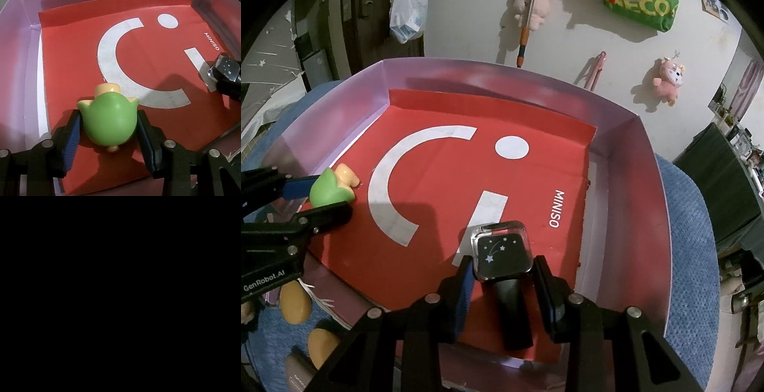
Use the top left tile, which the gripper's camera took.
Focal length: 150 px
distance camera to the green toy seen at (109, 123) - 99 mm
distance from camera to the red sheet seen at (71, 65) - 157 mm
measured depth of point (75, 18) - 180 mm
